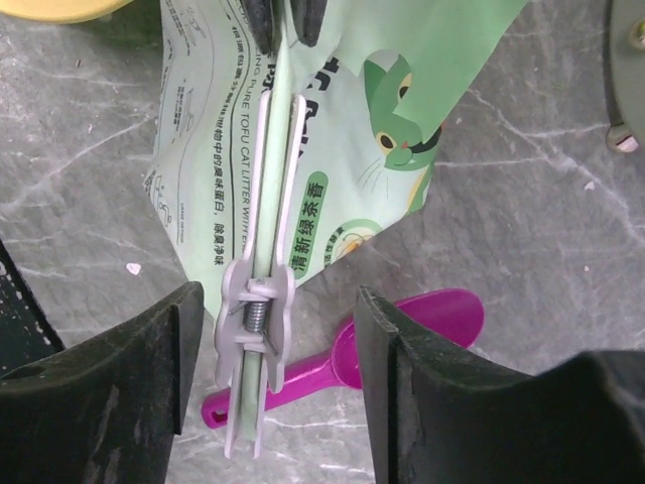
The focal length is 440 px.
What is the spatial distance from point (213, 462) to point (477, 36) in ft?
1.214

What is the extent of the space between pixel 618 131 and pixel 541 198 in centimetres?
7.9

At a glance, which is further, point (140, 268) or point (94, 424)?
point (140, 268)

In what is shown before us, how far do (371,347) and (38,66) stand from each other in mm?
288

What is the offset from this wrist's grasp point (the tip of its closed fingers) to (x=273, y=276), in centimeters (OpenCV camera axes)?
(-0.2, -0.6, -0.1)

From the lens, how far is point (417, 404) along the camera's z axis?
7.7cm

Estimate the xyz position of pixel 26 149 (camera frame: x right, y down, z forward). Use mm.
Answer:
(-200, -62, 282)

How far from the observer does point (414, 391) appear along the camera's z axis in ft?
0.259

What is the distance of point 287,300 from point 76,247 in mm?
231

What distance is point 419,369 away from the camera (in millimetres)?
78

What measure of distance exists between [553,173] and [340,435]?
294mm

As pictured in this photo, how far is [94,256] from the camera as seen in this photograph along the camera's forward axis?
0.308 metres

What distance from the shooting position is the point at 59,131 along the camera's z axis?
11.17 inches

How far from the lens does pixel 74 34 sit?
10.74 inches

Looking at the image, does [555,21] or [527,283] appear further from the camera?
[527,283]

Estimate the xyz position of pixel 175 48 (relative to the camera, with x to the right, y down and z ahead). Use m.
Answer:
(-0.078, -0.102, 0.225)

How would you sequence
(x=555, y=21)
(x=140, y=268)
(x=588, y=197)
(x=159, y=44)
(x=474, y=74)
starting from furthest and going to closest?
(x=588, y=197), (x=555, y=21), (x=140, y=268), (x=159, y=44), (x=474, y=74)

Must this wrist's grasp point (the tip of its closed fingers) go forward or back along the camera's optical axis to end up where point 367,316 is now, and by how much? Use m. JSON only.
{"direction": "back", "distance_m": 0.023}

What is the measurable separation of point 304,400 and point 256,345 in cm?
24.9

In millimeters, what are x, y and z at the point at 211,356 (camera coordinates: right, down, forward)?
(-90, 92, 348)

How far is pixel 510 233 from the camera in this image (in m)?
0.386

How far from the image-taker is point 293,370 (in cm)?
33.9

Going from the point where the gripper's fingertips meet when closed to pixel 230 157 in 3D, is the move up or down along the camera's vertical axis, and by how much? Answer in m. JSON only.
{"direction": "up", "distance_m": 0.055}

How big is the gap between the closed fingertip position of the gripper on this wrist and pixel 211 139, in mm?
88

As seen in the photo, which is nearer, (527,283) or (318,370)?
(318,370)

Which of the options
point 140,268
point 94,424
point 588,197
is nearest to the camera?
point 94,424

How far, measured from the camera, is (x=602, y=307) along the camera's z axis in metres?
0.430
